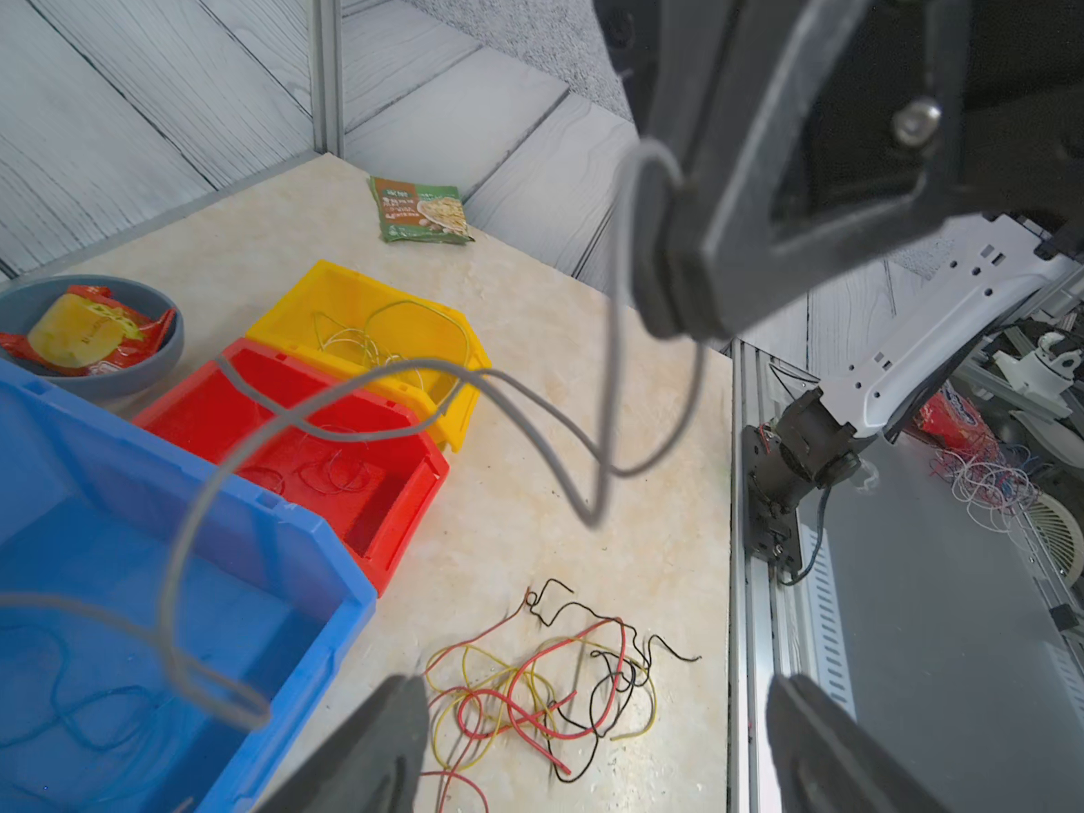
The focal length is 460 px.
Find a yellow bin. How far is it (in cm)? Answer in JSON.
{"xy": [344, 322], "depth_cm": 46.9}
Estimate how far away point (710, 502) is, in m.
0.540
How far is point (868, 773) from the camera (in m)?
0.064
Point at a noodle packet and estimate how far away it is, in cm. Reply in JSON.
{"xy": [423, 213], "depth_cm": 65.9}
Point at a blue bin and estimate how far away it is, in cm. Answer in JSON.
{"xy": [45, 492], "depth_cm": 29.8}
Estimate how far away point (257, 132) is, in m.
0.598
